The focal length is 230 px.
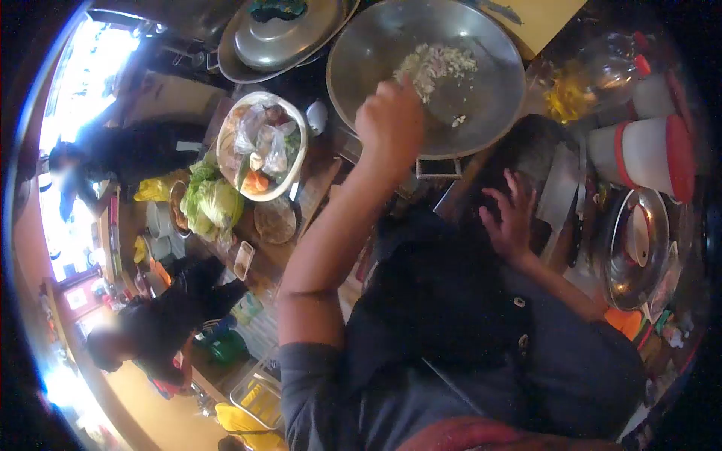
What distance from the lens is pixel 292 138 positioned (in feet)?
2.053

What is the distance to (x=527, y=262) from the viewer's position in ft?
1.100

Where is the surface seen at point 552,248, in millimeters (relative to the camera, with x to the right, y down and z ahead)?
(376, 43, 356)

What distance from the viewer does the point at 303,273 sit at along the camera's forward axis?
0.925 feet

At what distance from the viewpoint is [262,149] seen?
1.895 ft

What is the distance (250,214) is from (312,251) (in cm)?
61.3

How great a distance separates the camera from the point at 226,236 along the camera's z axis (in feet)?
2.161

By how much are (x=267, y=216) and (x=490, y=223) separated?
677mm

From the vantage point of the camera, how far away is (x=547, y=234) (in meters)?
0.357

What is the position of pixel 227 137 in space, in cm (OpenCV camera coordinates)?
(-44.7, -29.2, 60.8)

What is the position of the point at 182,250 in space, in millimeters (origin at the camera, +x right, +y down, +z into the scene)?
(-2007, 246, 1927)

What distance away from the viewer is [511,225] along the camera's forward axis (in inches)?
13.69

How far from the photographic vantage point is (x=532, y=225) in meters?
0.360

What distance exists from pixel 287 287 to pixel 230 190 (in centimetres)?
51.8

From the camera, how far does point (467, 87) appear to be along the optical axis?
415 millimetres
